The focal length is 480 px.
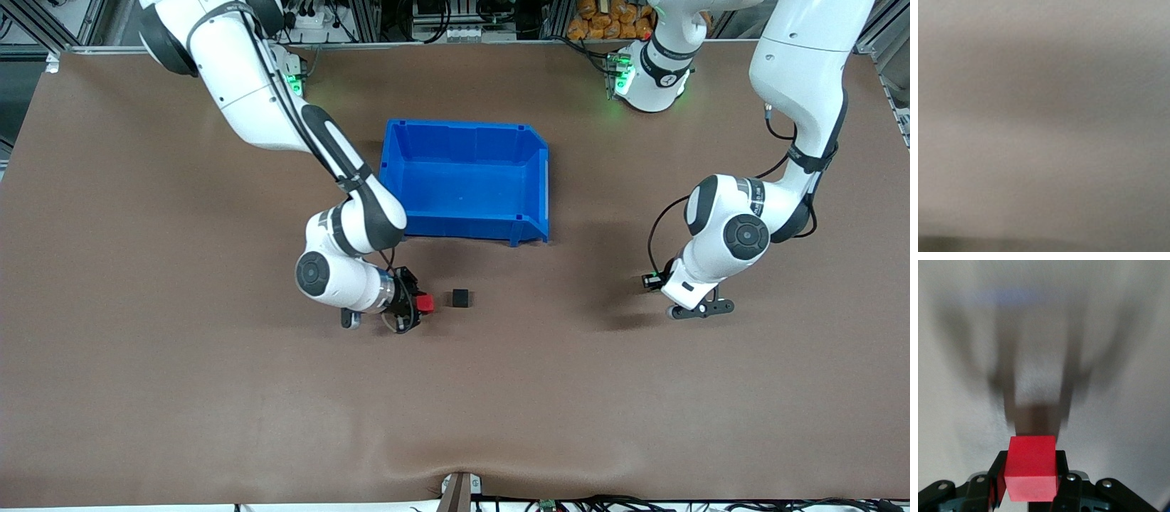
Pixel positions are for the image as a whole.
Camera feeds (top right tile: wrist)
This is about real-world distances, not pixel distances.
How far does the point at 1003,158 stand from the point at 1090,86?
3.9 cm

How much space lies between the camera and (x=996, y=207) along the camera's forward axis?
0.17 m

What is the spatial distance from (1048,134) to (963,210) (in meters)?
0.04

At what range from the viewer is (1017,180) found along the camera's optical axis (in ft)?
0.56

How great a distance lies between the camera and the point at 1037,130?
168 millimetres

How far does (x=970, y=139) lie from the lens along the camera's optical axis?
166 millimetres

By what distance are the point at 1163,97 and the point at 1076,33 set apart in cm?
3.7

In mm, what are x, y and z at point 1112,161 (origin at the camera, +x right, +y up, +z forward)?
(24, -13, 173)

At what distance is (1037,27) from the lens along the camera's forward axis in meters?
0.16

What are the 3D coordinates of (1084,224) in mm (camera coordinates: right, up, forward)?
(14, -36, 177)

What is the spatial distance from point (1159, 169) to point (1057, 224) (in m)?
0.04

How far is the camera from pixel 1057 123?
168mm

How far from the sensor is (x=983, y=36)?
0.522 ft

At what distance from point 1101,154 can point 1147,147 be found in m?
0.02

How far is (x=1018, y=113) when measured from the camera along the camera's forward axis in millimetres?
166

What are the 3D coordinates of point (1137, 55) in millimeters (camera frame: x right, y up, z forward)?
(31, 23, 166)

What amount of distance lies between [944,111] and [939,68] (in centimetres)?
1.5

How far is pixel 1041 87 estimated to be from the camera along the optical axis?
0.541 feet
